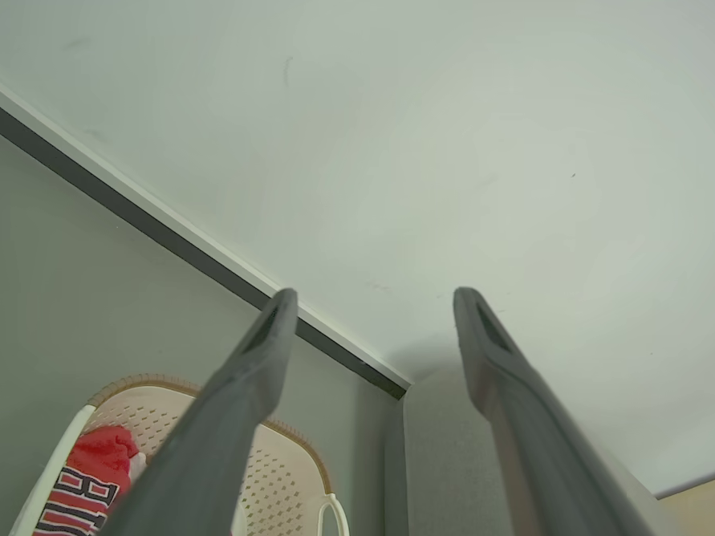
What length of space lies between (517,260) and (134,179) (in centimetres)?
63.5

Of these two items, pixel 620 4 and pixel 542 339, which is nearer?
pixel 620 4

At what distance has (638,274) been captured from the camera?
719mm

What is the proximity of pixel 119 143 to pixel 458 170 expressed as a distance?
483mm

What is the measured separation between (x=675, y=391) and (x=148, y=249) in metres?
1.252

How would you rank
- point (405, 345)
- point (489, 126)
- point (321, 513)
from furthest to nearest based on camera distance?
1. point (405, 345)
2. point (489, 126)
3. point (321, 513)

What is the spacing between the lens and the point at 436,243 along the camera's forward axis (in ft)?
2.183

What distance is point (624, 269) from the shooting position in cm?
71.1

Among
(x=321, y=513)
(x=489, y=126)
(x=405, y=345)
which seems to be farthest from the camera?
(x=405, y=345)

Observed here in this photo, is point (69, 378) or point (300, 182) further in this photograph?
point (300, 182)

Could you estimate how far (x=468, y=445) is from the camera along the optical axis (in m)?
0.584

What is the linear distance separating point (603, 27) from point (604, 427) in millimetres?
1012

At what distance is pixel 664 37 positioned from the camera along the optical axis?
48.7 centimetres

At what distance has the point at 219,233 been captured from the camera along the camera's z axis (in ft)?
2.100

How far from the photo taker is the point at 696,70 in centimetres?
51.0

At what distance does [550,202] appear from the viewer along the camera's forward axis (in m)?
0.627

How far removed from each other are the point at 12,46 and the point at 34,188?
0.175 meters

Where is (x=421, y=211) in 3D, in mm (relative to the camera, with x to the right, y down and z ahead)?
(104, -90, 627)

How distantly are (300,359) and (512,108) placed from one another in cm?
55.1

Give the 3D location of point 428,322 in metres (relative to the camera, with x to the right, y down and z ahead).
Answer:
(0.145, 0.109, 0.775)

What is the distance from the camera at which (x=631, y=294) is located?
2.452ft

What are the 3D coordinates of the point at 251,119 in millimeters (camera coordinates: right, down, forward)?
(-141, -199, 537)
